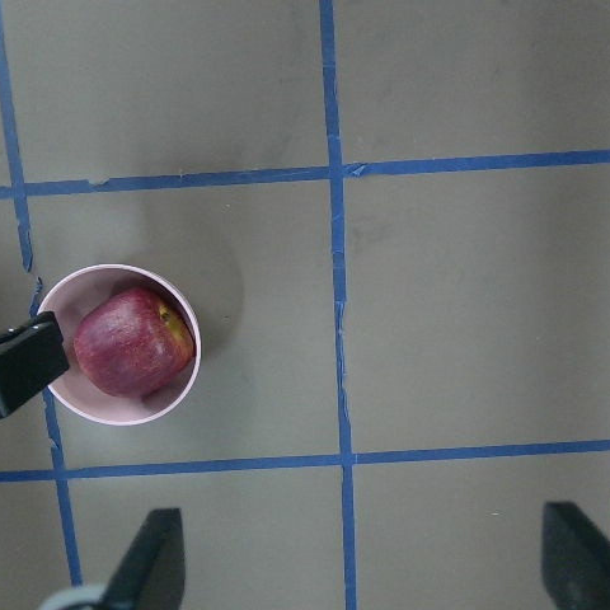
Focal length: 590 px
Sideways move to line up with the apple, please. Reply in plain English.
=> It comes to 14.3 centimeters left.
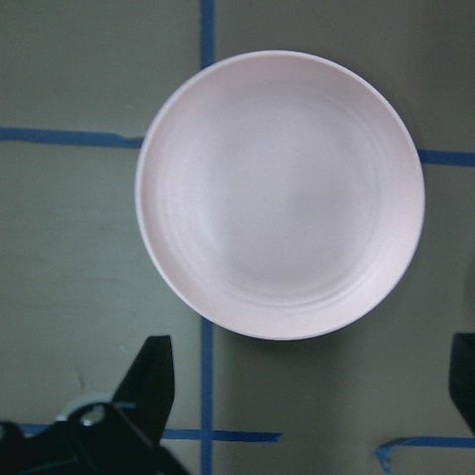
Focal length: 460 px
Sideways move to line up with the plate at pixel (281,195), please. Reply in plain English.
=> It comes to 1.3 centimeters left.
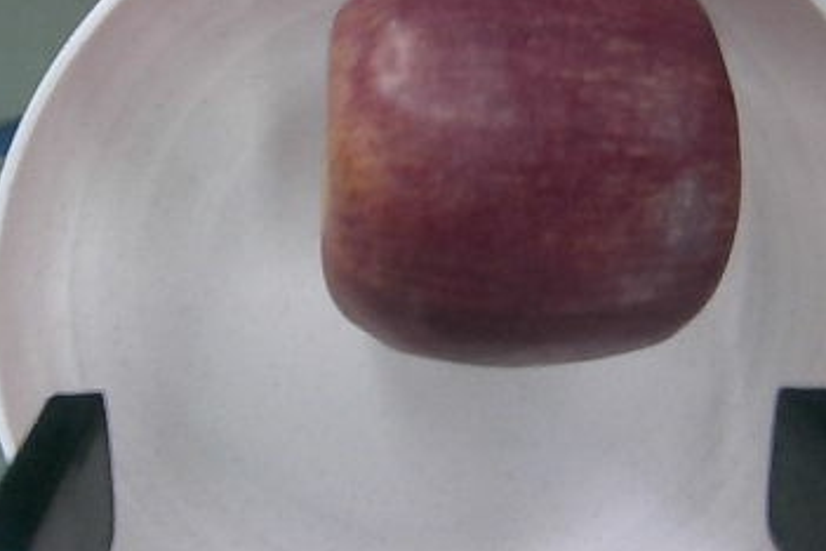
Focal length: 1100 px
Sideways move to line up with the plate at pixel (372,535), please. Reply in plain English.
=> It comes to 1.0 centimeters left.
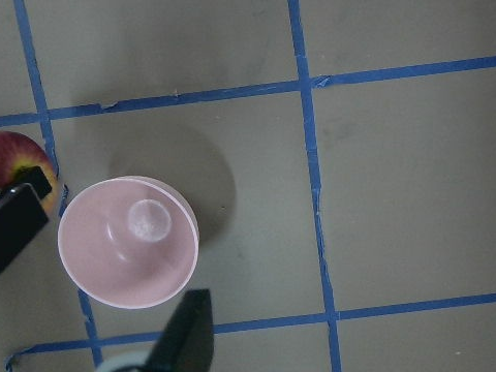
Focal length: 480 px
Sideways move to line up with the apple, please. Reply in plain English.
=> It comes to 24.3 centimeters left.
